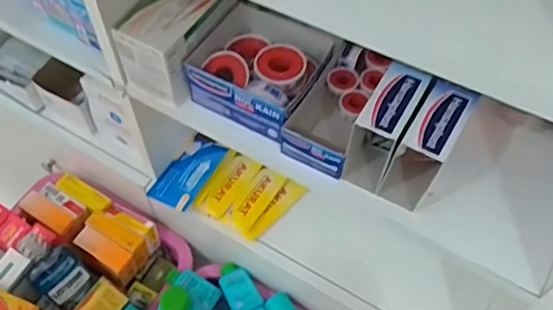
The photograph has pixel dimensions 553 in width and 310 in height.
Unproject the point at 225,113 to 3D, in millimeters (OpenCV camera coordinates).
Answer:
(-55, -45, 599)

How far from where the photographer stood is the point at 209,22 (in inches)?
23.08

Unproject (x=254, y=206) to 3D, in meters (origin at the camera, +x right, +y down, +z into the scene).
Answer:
(-0.031, 0.071, 0.767)

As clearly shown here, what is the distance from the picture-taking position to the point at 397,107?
0.500m

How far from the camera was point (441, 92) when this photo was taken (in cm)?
50.9

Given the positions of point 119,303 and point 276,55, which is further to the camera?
point 119,303

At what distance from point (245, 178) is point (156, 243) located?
197mm

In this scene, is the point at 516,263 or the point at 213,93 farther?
the point at 213,93

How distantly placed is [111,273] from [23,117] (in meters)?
0.654

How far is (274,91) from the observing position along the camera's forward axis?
0.561m

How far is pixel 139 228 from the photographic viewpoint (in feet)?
2.739

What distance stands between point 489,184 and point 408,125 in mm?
140

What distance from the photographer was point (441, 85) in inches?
20.27

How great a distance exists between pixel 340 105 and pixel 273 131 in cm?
7.6

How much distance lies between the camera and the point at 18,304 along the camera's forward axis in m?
0.698

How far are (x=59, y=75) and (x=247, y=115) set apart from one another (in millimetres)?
460

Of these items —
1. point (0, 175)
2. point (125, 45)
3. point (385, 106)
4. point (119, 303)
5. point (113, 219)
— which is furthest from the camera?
point (0, 175)

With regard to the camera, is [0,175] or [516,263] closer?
[516,263]

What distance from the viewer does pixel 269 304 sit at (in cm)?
78.3

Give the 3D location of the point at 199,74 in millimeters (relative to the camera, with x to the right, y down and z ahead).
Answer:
(-81, -84, 584)

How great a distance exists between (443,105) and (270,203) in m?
0.335

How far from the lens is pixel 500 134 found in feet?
1.937

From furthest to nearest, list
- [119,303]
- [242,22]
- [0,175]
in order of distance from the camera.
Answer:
1. [0,175]
2. [119,303]
3. [242,22]
